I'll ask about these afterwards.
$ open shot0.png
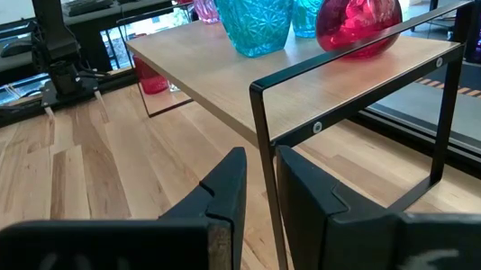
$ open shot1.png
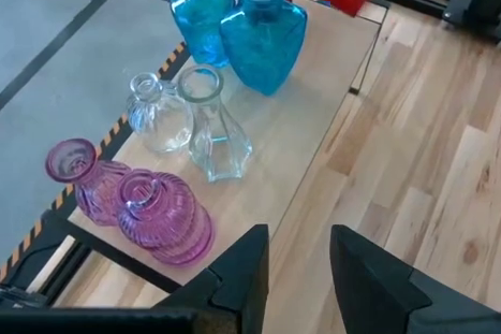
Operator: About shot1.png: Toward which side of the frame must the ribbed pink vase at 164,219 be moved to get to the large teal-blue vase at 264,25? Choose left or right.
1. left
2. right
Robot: 2.
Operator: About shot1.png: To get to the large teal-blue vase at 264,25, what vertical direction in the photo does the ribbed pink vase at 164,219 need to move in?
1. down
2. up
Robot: 2.
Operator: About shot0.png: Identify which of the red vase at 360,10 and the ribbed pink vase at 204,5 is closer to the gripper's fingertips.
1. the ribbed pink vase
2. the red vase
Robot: 2.
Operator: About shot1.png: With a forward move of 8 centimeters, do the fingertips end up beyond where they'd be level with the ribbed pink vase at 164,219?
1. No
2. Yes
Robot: 1.
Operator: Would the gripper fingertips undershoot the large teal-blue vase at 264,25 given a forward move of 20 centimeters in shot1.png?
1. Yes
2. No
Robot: 1.
